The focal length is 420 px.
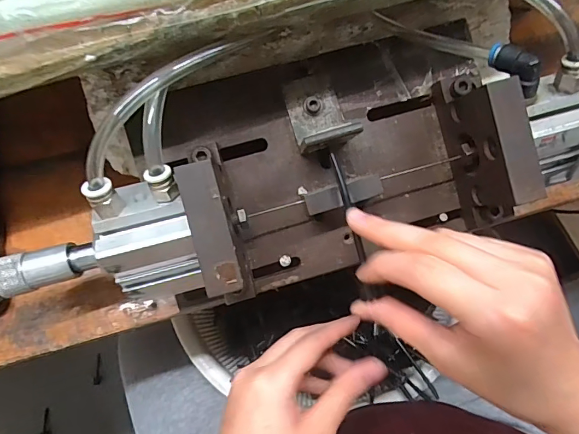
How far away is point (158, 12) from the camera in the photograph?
8.11 inches

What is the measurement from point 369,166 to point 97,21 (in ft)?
0.597

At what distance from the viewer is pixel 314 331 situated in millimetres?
283

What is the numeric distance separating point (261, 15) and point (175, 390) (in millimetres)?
418

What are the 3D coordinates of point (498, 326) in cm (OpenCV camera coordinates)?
(8.8, 4.6, 17.4)

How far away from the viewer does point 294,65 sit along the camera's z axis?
0.953 ft

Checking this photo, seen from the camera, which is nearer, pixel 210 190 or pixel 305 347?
pixel 210 190

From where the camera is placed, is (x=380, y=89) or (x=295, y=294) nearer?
(x=380, y=89)

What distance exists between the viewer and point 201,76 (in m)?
0.304

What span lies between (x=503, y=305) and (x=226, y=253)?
13.4 cm

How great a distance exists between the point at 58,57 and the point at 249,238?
0.149m

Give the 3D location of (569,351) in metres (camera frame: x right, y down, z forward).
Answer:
(0.129, 0.062, 0.189)

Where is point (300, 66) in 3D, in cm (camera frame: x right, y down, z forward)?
(0.8, -10.4, 29.0)

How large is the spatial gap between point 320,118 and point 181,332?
1.007 feet

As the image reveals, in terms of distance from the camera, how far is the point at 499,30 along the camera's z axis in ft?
1.036

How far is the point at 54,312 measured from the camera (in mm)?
316

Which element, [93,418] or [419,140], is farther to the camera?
[93,418]

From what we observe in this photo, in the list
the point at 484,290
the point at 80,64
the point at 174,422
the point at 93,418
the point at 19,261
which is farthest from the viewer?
the point at 93,418

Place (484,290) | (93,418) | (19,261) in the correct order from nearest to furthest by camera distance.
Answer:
(484,290), (19,261), (93,418)

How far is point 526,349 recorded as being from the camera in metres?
0.174

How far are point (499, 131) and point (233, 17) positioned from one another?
6.08 inches

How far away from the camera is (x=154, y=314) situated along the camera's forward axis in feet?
1.023

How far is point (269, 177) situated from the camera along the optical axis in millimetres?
292
